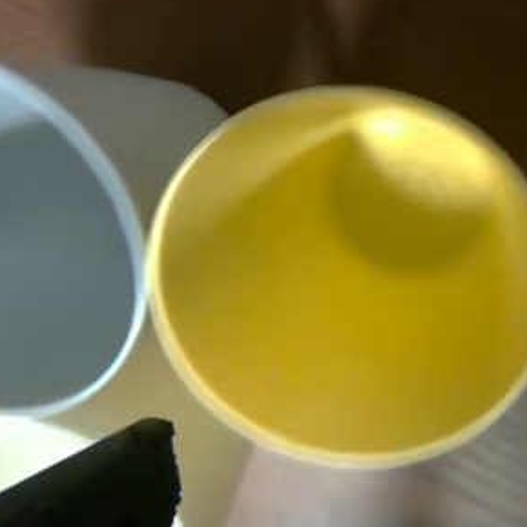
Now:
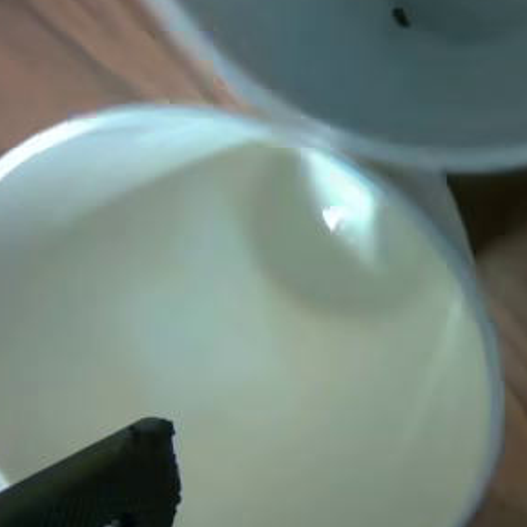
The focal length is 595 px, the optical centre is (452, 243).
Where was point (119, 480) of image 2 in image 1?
on the gripper
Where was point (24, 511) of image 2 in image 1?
on the gripper
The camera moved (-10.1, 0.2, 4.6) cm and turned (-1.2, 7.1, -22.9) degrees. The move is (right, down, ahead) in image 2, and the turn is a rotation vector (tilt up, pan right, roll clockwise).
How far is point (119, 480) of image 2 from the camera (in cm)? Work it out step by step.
Match in image 1: it moves with the camera, so can't triangulate
Depth ≈ 8.3 cm
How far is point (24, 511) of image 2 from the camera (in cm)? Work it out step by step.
Match in image 1: it moves with the camera, so can't triangulate
Depth ≈ 6.8 cm
